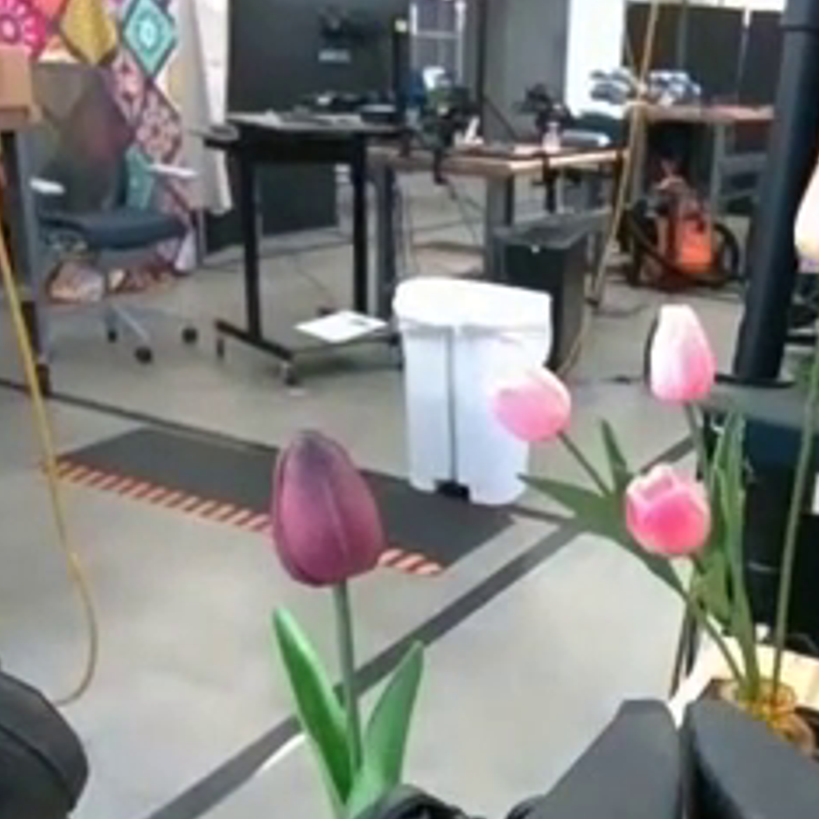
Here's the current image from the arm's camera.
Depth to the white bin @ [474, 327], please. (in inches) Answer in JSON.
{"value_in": 127.9}
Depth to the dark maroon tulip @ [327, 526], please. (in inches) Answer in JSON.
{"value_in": 13.2}
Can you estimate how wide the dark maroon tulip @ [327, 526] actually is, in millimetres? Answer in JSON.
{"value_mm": 29}
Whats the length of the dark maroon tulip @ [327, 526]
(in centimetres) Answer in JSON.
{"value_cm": 4.6}
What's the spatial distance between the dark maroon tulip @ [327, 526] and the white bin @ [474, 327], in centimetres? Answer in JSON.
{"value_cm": 298.9}
